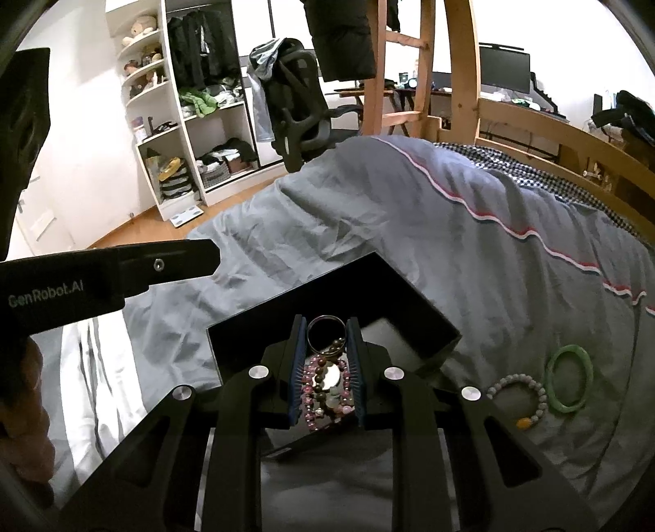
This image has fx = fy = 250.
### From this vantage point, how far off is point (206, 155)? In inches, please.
76.7 in.

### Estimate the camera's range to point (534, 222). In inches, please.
11.6 in.

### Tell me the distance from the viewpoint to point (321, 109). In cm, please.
120.1 cm.

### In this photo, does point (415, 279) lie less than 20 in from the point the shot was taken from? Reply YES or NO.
YES.

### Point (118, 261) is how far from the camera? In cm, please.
5.6 cm.

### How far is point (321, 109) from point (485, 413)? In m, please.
1.458 m.

